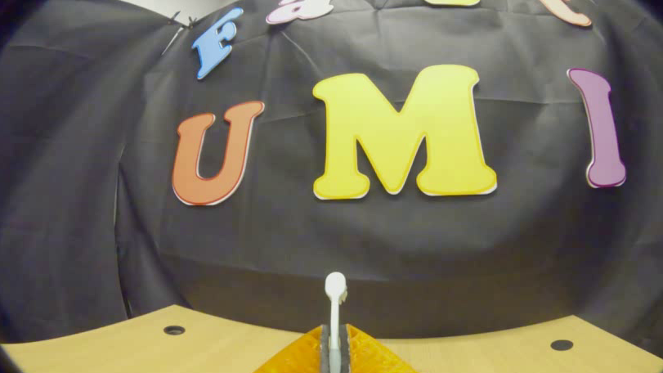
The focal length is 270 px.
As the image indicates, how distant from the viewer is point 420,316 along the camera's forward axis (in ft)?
1.495

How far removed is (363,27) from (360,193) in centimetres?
52.4

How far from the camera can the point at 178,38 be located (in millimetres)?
910

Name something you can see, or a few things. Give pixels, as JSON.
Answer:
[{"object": "toothbrush", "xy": [334, 308]}]

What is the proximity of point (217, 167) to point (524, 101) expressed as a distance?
2.512 feet

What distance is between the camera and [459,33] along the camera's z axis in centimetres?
49.9

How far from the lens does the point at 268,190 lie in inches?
23.08

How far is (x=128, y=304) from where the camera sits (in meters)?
0.670

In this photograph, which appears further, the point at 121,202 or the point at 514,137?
the point at 121,202

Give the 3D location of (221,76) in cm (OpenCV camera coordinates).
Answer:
(-36.3, -42.1, 74.4)

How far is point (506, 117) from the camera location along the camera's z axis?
428mm

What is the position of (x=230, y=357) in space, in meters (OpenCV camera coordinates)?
(-0.209, 0.381, 0.389)

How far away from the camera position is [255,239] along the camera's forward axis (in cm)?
56.5

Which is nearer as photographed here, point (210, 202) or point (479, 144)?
point (479, 144)

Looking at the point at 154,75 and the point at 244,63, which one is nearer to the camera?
the point at 244,63

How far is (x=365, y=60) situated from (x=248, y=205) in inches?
19.01

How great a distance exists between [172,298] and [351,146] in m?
0.746

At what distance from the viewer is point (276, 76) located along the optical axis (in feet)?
2.162
